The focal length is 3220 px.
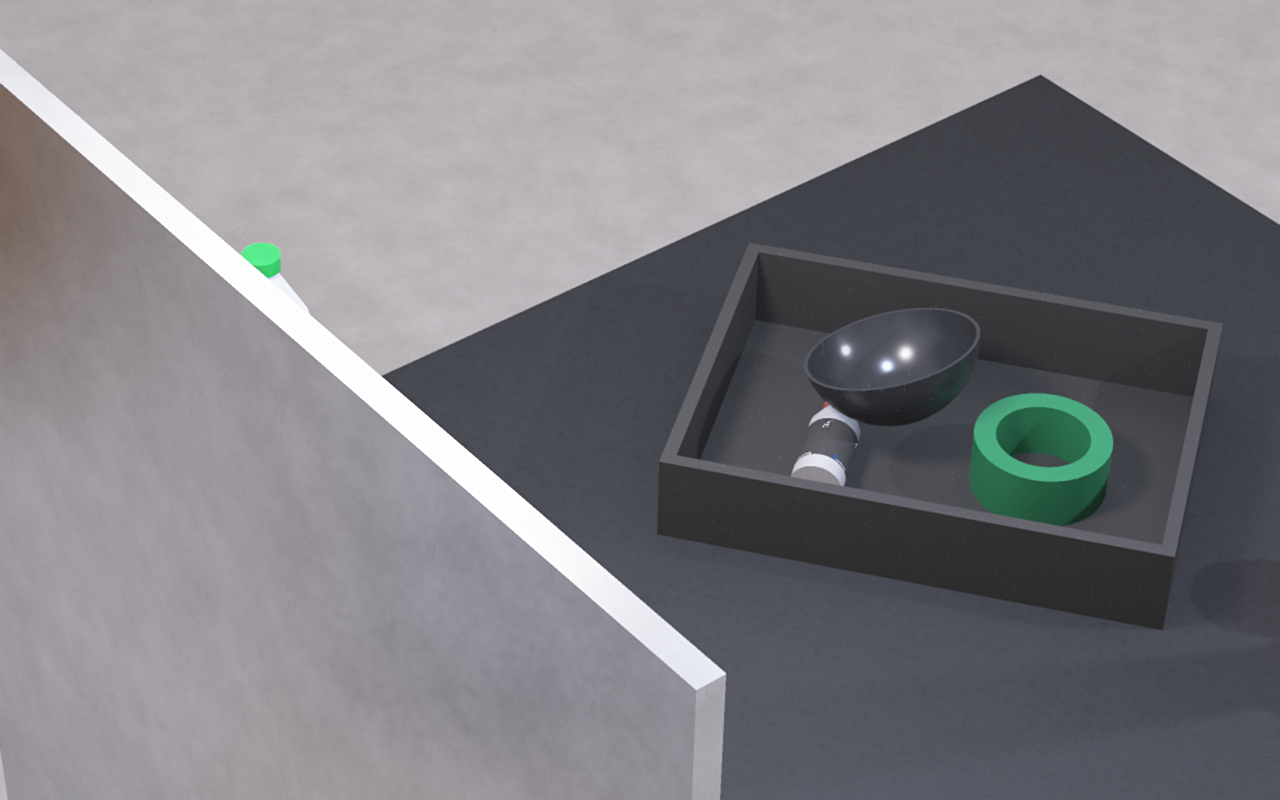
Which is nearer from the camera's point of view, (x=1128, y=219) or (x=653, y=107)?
(x=1128, y=219)

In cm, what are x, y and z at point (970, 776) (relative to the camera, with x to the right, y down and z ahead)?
(24.0, 27.3, 234.1)

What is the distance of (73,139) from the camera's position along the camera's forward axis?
204.7 centimetres

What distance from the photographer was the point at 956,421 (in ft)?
8.710

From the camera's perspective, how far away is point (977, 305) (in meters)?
2.686

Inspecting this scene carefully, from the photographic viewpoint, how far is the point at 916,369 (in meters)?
2.635

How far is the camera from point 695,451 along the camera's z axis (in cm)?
258.3

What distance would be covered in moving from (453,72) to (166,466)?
257.8 cm

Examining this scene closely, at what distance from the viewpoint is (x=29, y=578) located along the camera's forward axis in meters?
2.426

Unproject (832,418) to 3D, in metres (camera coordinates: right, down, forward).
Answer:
(0.154, 0.015, 2.588)

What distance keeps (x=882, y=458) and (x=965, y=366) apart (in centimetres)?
12.2

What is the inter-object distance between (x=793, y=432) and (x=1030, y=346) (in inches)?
8.71

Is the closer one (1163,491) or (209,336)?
(209,336)

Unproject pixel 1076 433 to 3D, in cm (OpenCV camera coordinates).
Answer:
(35.1, 2.7, 259.3)

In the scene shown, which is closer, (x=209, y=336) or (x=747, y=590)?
(x=209, y=336)

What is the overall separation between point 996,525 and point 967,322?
0.717 feet

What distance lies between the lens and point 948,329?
8.601ft

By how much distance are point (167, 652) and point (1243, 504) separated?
0.883 m

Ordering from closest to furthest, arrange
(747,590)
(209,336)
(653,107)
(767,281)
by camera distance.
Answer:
(209,336), (747,590), (767,281), (653,107)

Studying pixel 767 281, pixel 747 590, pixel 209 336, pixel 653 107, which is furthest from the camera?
pixel 653 107

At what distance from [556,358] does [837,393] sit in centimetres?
28.8

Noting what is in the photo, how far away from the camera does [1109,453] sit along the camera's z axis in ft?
8.369

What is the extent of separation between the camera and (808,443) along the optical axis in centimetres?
257.0
